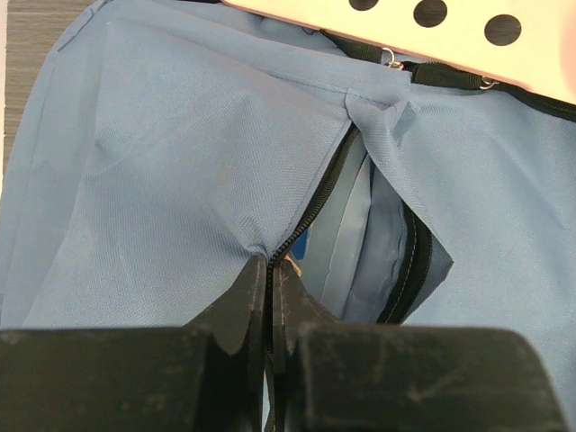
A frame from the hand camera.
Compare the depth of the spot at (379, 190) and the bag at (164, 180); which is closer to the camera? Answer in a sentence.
Checking the spot at (379, 190) against the bag at (164, 180), the one with less depth is the bag at (164, 180).
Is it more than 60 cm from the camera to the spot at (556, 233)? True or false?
false
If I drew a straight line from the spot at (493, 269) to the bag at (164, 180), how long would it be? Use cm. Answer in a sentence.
The direct distance between the spot at (493, 269) and the bag at (164, 180) works out to 20.2 cm.
